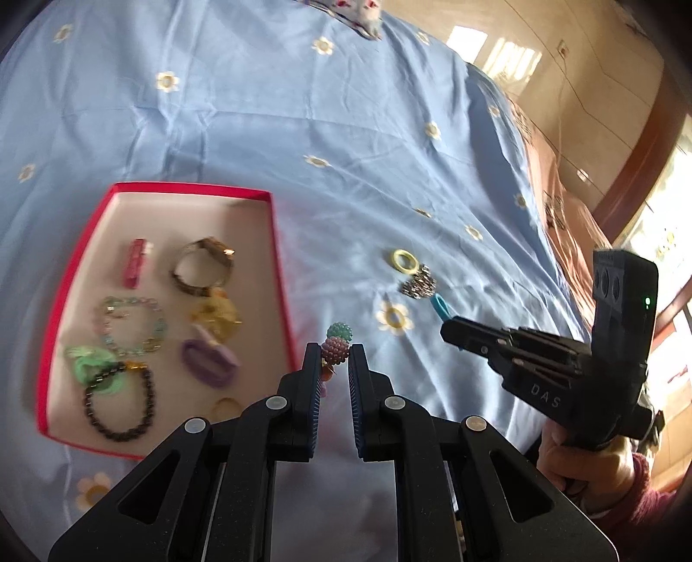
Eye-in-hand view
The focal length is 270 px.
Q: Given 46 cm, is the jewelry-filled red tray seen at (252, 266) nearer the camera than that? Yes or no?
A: Yes
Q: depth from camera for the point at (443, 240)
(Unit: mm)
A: 401 mm
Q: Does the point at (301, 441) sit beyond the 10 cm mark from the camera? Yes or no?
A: No
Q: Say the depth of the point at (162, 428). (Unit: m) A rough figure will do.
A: 0.14 m
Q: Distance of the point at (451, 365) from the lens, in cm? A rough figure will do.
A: 25 cm
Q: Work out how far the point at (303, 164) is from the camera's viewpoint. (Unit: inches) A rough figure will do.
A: 16 in
